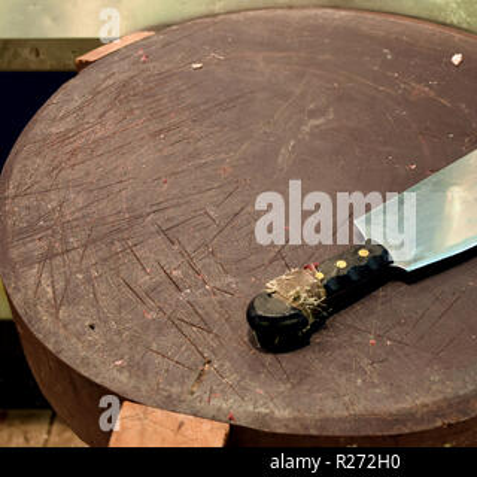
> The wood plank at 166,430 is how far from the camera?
~1.011 metres
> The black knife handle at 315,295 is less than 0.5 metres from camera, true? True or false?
false
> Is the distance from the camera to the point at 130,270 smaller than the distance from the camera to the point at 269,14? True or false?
true
